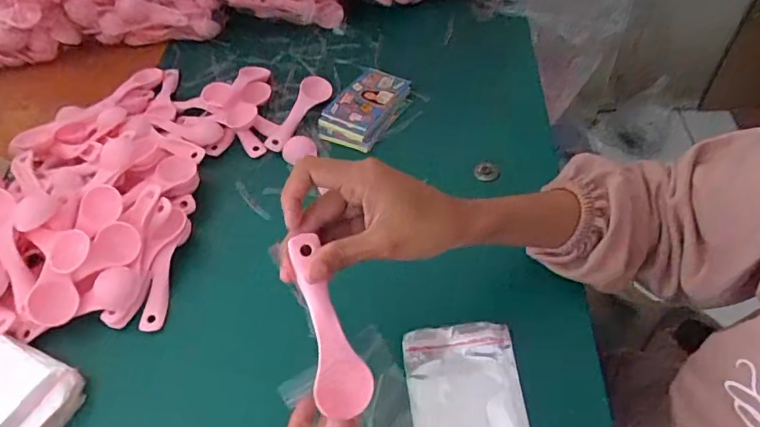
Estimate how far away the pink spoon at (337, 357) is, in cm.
30.5
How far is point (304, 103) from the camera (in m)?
0.564
